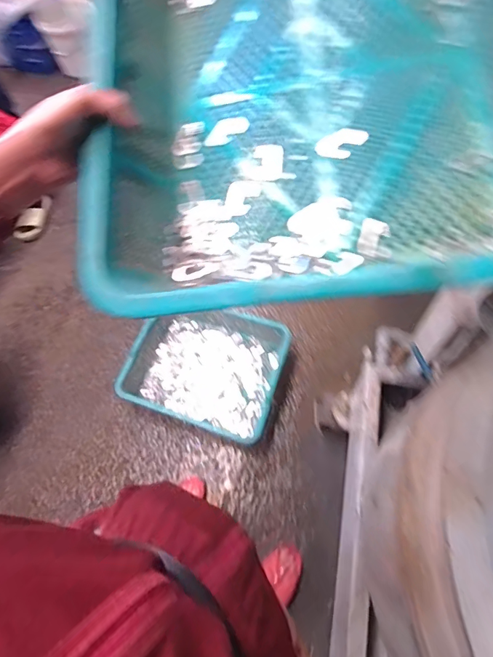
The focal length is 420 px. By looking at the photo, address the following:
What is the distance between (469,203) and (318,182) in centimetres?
14.1

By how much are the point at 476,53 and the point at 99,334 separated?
4.952 feet

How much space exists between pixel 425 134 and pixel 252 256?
0.21 metres

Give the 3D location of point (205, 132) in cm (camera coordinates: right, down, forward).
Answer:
(-4.6, -21.7, 42.6)

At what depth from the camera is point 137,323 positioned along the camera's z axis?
1.65m

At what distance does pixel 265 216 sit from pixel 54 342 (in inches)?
55.31

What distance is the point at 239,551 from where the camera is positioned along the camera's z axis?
0.50 m

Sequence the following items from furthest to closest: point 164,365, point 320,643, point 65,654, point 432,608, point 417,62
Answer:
point 164,365
point 320,643
point 432,608
point 417,62
point 65,654

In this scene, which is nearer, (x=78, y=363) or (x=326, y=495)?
(x=326, y=495)

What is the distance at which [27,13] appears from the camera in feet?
6.71

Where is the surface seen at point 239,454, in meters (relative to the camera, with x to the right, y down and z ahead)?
(-0.016, 0.358, 1.417)

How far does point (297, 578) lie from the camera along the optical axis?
4.240 feet

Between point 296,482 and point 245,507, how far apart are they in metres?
0.16

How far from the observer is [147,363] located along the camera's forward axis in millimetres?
1551

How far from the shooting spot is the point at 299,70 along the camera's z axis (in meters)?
0.40

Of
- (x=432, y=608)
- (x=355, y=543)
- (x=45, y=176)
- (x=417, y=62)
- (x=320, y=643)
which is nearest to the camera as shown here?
(x=45, y=176)

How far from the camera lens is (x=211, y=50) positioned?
428 millimetres

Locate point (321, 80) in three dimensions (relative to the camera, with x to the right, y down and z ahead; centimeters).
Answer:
(8.0, -26.5, 39.5)

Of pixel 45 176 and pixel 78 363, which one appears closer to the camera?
pixel 45 176

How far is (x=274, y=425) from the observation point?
1445 millimetres

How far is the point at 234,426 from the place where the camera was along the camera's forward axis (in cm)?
143.8

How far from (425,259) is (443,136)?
12.2 centimetres

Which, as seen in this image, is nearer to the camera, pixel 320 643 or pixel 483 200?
pixel 483 200
